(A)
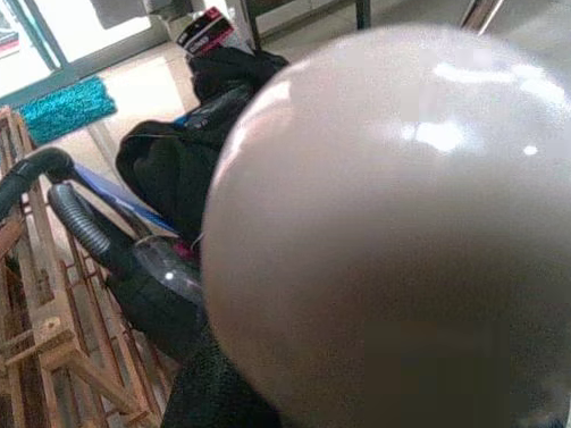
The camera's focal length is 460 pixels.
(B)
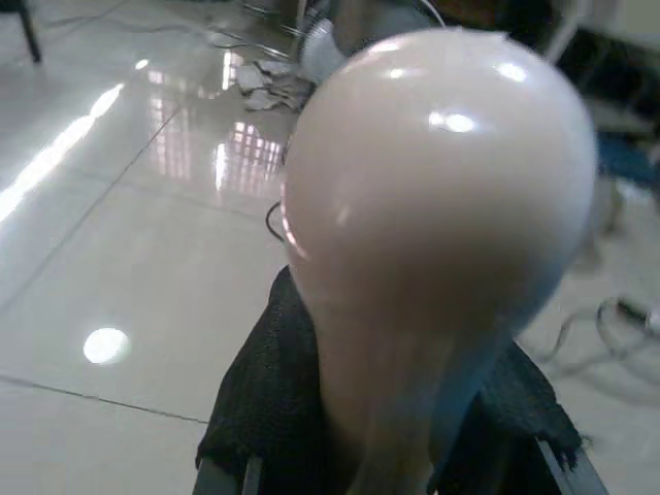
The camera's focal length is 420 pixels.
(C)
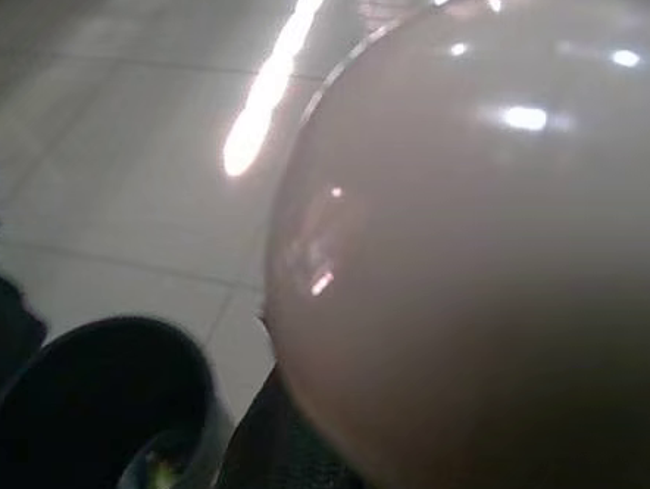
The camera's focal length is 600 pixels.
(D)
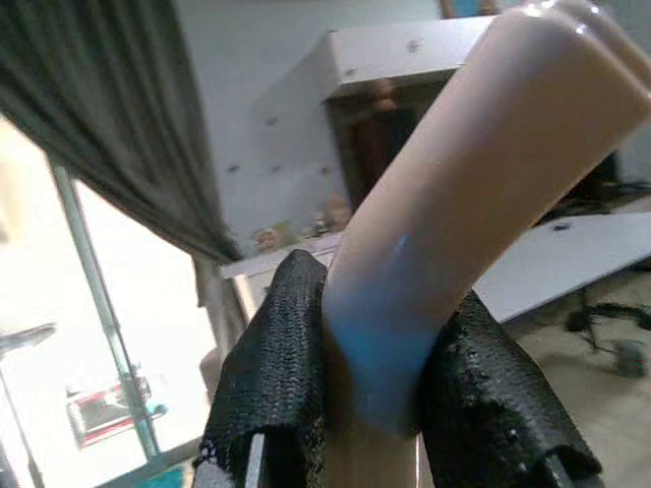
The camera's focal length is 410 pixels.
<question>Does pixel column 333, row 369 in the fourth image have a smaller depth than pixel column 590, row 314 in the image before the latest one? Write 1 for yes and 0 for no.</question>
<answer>0</answer>
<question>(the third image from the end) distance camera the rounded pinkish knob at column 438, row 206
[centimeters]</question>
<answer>5 cm.</answer>
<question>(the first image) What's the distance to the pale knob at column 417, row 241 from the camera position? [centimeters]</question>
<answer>5 cm.</answer>
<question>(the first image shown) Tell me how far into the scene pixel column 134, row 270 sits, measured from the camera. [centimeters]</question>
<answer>73 cm.</answer>
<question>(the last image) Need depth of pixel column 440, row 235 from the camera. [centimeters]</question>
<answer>6 cm.</answer>
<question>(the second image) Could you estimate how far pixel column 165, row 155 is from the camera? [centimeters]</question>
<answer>112 cm.</answer>
